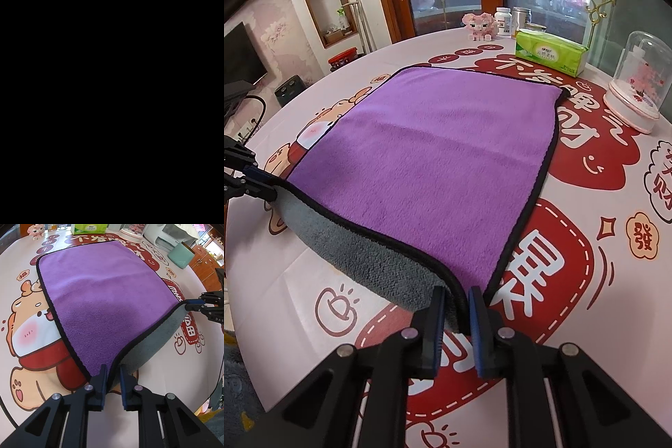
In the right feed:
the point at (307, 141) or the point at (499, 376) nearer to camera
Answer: The point at (499, 376) is the nearer one.
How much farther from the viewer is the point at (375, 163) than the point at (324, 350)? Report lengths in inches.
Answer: Around 2.8 inches, I think.
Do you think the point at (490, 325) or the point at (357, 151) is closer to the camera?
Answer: The nearer one is the point at (490, 325).
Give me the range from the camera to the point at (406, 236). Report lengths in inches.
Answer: Maybe 6.5 inches.
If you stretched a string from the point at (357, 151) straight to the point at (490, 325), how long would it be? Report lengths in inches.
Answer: I get 8.8 inches.
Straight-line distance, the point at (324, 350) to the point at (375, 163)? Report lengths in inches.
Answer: I'd say 7.3 inches.
